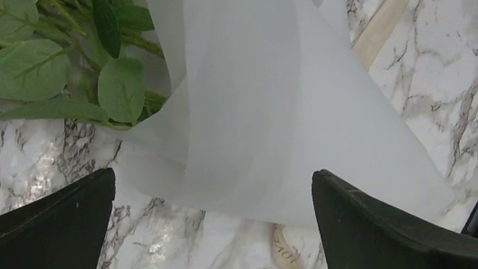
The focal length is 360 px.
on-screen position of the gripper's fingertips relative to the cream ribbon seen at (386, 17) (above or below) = Below.
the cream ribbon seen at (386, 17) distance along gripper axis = 18.7 centimetres.
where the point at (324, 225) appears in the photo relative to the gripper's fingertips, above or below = Below.
